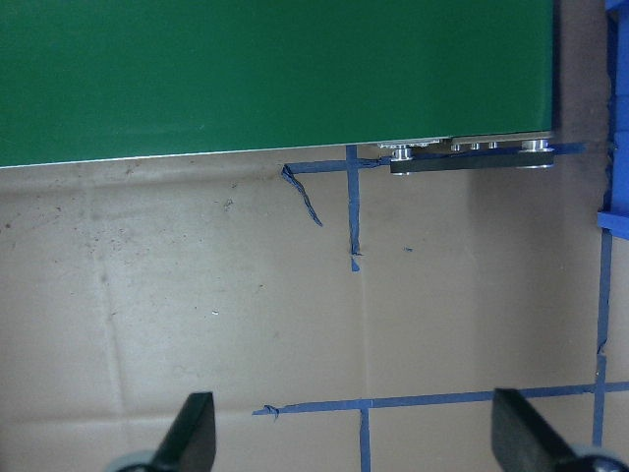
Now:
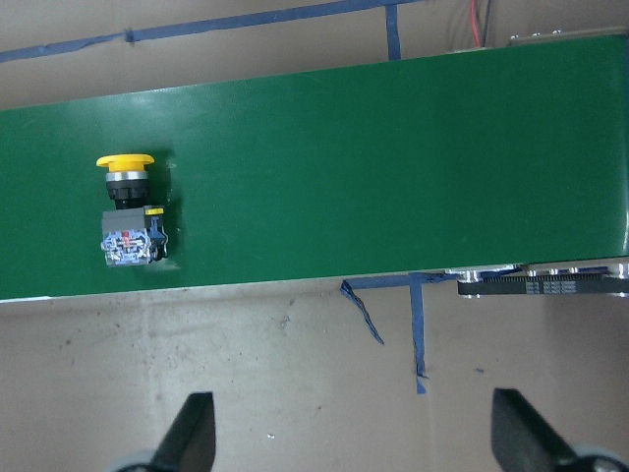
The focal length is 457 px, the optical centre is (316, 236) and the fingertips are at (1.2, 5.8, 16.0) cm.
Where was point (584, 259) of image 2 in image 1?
[502, 133]
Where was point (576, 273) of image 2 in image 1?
[495, 148]
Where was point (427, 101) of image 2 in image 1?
out of view
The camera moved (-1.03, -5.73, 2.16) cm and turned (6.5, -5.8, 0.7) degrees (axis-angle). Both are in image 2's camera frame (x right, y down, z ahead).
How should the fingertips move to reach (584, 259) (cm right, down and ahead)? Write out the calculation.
Same point in image 1: (502, 133)
Lens distortion: small
Without the rotation = (502, 133) rotated by (-6.5, 5.8, -0.7) degrees = (553, 180)
Parallax in y = 180 - 259 = -79 px
Pixels from centre = 180 - 236 = -56 px
Depth = (focal length × move down - pixels from centre × move ahead) / parallax = (457 × (-5.73) - (-56) × 2.16) / (-79) = (-2618.61 - (-120.96)) / (-79) = -2497.65 / (-79) = 31.6 cm
Right of the camera = (x - centre x) × depth / focal length = (584 - 316) × 31.6 / 457 = 18.5 cm
Down from the camera = (y - centre y) × depth / focal length = (259 - 236) × 31.6 / 457 = 1.6 cm
Offset = (right, down, depth) - fingertips = (18.5, 1.6, 31.6) - (1.2, 5.8, 16.0) = (17.3, -4.2, 15.6) cm
Is that point where the fingertips would close? no
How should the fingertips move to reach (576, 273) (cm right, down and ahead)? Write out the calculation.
Same point in image 1: (495, 148)
Lens distortion: small
Without the rotation = (495, 148) rotated by (-6.5, 5.8, -0.7) degrees = (547, 196)
Parallax in y = 196 - 273 = -77 px
Pixels from centre = 196 - 236 = -40 px
Depth = (focal length × move down - pixels from centre × move ahead) / parallax = (457 × (-5.73) - (-40) × 2.16) / (-77) = (-2618.61 - (-86.4)) / (-77) = -2532.21 / (-77) = 32.9 cm
Right of the camera = (x - centre x) × depth / focal length = (576 - 316) × 32.9 / 457 = 18.7 cm
Down from the camera = (y - centre y) × depth / focal length = (273 - 236) × 32.9 / 457 = 2.7 cm
Offset = (right, down, depth) - fingertips = (18.7, 2.7, 32.9) - (1.2, 5.8, 16.0) = (17.5, -3.1, 16.9) cm
Is that point where the fingertips would close? no
